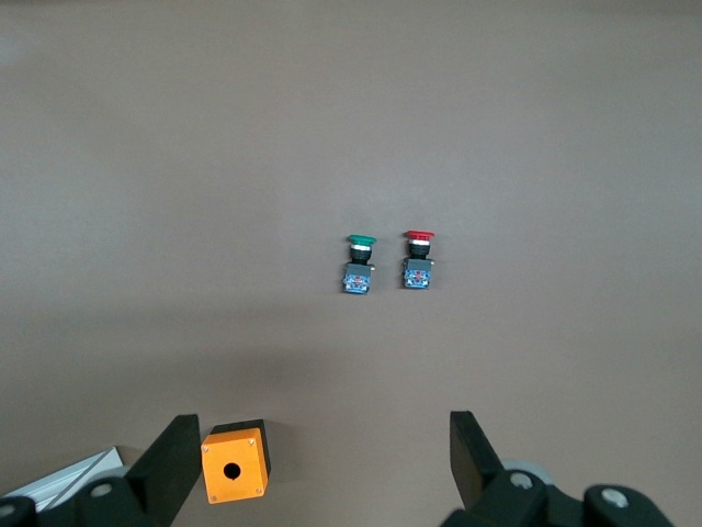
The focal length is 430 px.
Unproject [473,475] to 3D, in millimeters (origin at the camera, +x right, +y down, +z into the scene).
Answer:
(34, 60, 120)

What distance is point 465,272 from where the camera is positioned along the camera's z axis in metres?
0.606

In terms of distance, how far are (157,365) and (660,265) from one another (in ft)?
2.429

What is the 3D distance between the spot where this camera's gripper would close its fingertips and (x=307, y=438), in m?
0.490

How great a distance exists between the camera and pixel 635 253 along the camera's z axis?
61.0cm

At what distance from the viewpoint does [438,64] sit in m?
0.588

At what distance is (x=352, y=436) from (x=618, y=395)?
39.6 centimetres

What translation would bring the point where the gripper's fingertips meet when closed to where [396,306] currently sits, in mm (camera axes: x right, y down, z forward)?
(72, -1, 442)

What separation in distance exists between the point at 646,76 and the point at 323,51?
0.459 metres

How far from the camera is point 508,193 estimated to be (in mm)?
601

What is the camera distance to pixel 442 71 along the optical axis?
58.9 centimetres

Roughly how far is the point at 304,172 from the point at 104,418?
1.482ft

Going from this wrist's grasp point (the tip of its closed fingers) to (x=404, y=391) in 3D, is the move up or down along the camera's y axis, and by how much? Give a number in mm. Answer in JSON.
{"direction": "down", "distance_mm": 122}

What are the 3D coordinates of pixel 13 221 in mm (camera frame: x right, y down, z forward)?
(-472, -61, 583)

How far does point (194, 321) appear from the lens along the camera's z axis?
0.599m

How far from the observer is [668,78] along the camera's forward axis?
0.598m

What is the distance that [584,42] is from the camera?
59.2cm

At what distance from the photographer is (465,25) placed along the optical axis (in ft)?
1.923

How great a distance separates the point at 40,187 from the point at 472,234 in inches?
23.89

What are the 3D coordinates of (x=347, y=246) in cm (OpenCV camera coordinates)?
(-0.9, -2.6, 59.9)

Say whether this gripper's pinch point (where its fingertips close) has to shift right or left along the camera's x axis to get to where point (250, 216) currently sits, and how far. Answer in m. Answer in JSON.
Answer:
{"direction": "left", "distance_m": 0.133}

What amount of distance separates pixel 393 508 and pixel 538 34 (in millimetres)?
712
